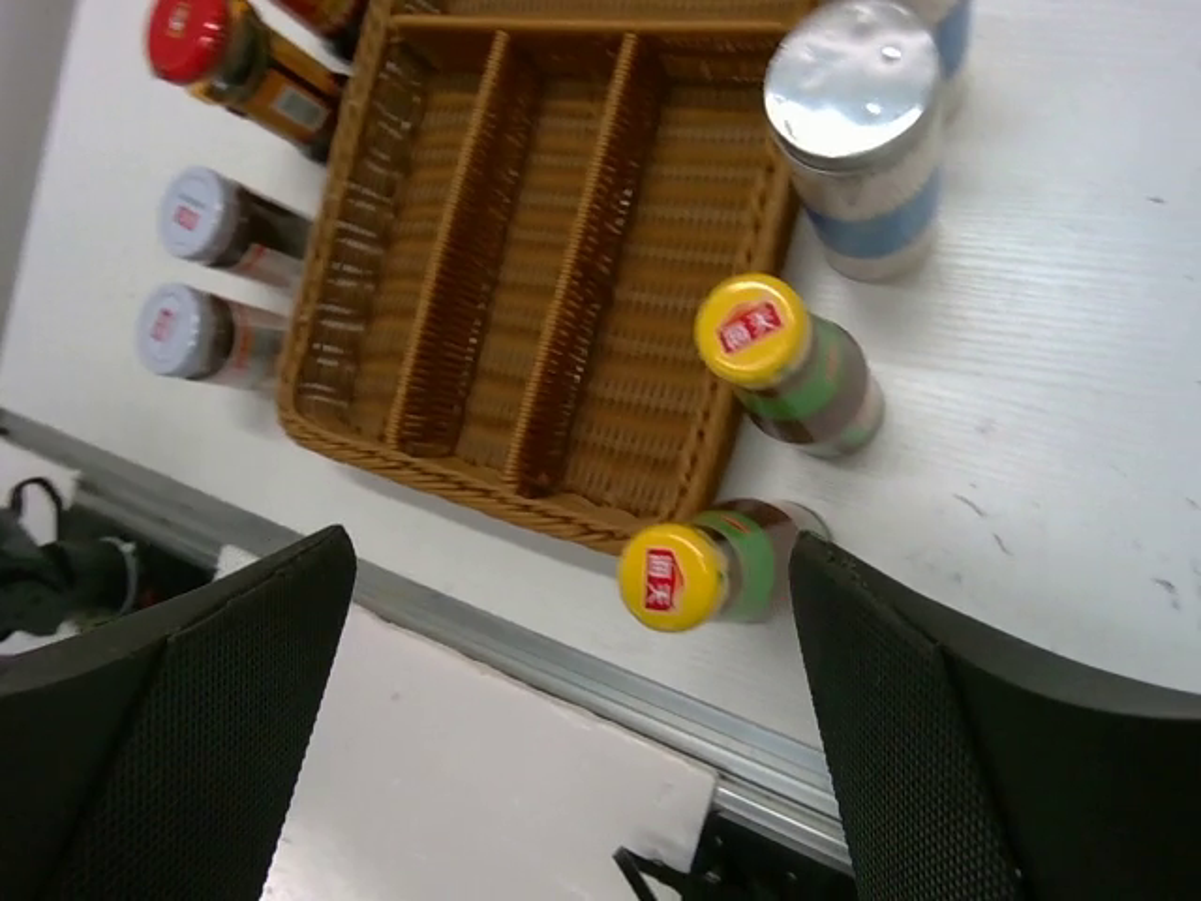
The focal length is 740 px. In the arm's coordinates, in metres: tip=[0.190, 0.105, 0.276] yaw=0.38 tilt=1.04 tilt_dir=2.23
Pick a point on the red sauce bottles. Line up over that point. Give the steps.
Red sauce bottles: at (670, 577)
Spot straight below the gripper: (693, 540)
Gap right in the image ~ -0.005 m
Gap up in the image ~ -0.011 m
Image right, in the arm's axes = (cos(yaw), sin(yaw)) = (cos(0.38), sin(0.38)) = (0.929, 0.371)
Image up, in the arm's axes = (-sin(yaw), cos(yaw)) = (-0.371, 0.929)
Move = gap right * image right + gap up * image up = -0.005 * (0.929, 0.371) + (-0.011) * (-0.371, 0.929) = (-0.001, -0.012) m
New position = tip + move = (0.190, 0.105) + (-0.001, -0.012) = (0.189, 0.093) m
Length of the move = sqrt((-0.001)**2 + (-0.012)**2) = 0.012 m
Lined up before moving (within 0.02 m)? 0.012 < 0.02, so yes
